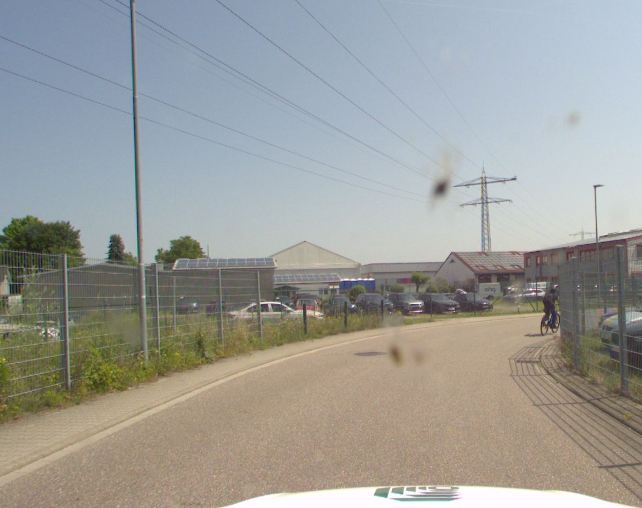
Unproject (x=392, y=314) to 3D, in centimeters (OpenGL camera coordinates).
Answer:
(309, -253, -2168)

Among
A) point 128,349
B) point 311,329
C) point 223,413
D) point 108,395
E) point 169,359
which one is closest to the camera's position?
point 223,413

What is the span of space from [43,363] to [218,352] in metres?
4.83

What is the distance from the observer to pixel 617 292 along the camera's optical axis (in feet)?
21.9

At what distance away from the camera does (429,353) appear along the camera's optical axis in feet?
41.0

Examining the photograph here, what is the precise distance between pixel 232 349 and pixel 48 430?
6954 millimetres

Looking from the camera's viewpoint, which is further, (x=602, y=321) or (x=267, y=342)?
(x=267, y=342)

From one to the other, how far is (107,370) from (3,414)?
1927 mm

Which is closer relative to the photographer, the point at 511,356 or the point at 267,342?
the point at 511,356

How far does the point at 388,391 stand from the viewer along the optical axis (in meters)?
7.86

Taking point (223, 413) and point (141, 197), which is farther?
point (141, 197)

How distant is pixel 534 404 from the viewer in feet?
21.3

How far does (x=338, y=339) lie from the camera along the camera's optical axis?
16.6 meters

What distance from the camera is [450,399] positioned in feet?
23.2

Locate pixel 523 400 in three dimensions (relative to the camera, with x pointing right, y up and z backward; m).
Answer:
(2.85, -2.02, -6.83)

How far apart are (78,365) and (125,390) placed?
880 millimetres

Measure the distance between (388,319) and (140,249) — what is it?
42.2ft

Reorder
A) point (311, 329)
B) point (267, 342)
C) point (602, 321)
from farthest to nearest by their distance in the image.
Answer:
point (311, 329) → point (267, 342) → point (602, 321)

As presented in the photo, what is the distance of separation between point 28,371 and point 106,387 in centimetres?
103

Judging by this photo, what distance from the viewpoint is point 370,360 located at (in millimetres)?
11569

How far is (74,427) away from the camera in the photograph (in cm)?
645

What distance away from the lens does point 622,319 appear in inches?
260

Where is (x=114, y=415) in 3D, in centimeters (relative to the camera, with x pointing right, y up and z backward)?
(-252, -202, -698)
